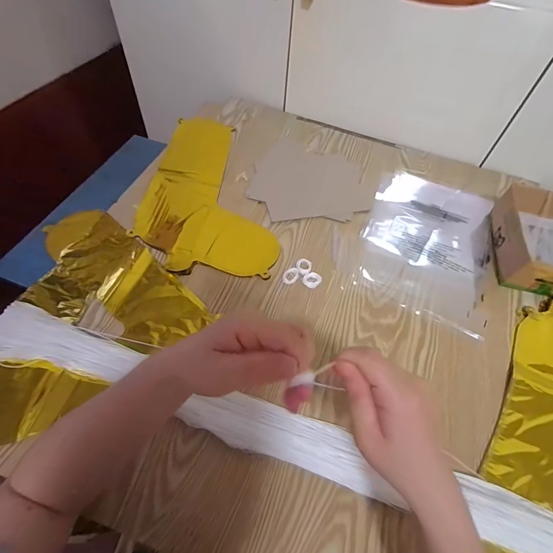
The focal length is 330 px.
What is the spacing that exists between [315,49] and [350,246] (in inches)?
16.53

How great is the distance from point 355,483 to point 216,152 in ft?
2.057

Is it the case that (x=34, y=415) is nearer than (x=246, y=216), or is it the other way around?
(x=34, y=415)

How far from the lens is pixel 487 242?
0.599 metres

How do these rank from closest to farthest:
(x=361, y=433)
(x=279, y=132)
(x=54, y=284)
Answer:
(x=361, y=433) → (x=54, y=284) → (x=279, y=132)

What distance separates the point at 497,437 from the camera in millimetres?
412

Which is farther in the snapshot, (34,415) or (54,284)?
(54,284)

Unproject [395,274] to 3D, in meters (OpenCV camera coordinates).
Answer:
(0.195, -0.003, 0.545)

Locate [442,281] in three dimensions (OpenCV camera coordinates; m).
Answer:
(0.273, 0.008, 0.545)

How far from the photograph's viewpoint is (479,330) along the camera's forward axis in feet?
1.637

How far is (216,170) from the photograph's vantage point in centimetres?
68.0

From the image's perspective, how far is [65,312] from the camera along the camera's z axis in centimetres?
46.7

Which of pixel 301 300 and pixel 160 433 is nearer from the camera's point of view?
pixel 160 433

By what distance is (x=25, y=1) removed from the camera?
810 mm

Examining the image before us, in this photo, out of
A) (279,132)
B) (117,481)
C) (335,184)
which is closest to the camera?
(117,481)

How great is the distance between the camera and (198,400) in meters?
0.399

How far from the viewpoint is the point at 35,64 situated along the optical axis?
2.964 ft

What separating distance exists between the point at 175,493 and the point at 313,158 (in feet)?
2.051

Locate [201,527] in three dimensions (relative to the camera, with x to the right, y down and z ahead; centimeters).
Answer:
(-7.9, 26.2, 34.6)

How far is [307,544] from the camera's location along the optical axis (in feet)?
1.127

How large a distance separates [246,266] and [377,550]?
390mm

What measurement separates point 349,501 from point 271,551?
0.097m

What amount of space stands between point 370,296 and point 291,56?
0.539 metres
